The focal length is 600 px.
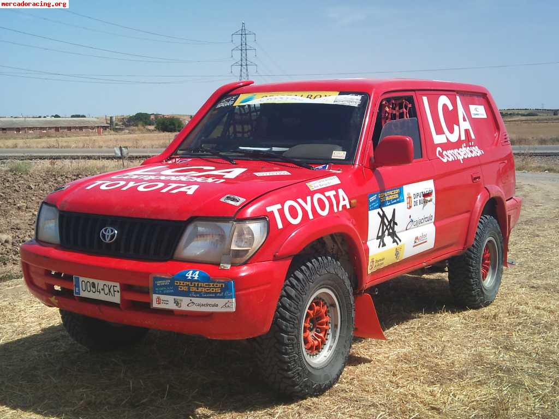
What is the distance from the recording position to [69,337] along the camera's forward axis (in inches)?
195

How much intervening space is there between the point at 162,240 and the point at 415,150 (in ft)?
7.90

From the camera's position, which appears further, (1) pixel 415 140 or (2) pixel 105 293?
(1) pixel 415 140

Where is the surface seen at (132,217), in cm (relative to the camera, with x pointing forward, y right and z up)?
(344, -84, -5)

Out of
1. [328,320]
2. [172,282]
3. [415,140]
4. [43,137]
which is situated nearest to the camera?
[172,282]

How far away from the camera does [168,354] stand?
4.55 metres

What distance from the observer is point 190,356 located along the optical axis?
14.8 feet

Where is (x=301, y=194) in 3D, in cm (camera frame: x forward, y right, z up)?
(362, 13, 9)

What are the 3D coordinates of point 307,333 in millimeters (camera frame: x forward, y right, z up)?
(3719, 170, -766)

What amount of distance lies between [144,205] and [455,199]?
2.89 m

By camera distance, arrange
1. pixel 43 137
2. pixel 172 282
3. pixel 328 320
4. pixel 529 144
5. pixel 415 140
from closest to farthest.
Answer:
pixel 172 282
pixel 328 320
pixel 415 140
pixel 529 144
pixel 43 137

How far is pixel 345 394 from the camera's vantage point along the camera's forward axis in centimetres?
384

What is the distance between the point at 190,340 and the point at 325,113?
6.82 ft

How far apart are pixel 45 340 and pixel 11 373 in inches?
27.0

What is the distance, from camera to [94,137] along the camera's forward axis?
6125cm

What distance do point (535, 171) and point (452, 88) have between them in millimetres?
18744

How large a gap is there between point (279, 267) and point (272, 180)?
63 cm

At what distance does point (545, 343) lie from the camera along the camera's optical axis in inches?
189

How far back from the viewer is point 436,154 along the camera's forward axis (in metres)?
5.06

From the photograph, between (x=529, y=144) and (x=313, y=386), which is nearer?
(x=313, y=386)

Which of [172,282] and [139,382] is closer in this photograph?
[172,282]

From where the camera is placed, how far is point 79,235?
3639 mm

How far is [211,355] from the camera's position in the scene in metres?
4.51
